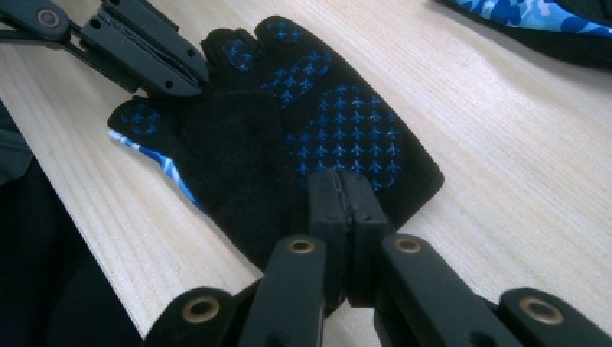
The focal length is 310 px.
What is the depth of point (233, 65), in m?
0.13
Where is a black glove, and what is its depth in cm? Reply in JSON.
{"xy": [287, 119], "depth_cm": 12.3}
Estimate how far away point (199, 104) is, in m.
0.12
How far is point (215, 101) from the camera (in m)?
0.12
